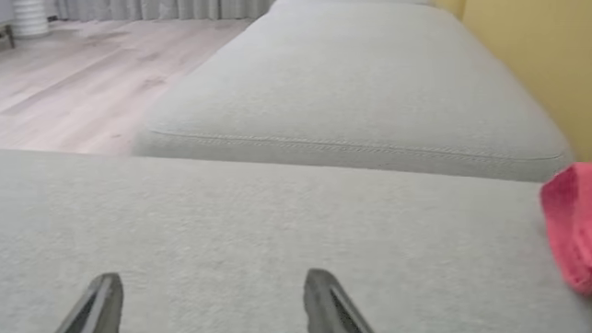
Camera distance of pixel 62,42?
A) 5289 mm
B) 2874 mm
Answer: B)
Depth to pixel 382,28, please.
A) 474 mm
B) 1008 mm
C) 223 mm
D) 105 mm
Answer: B)
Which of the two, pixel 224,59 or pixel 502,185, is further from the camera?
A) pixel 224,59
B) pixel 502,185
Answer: A)
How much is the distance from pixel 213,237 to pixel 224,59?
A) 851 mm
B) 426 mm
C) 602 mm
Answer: C)
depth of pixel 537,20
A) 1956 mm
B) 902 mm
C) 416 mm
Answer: B)
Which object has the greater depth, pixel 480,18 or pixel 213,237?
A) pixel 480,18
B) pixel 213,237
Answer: A)
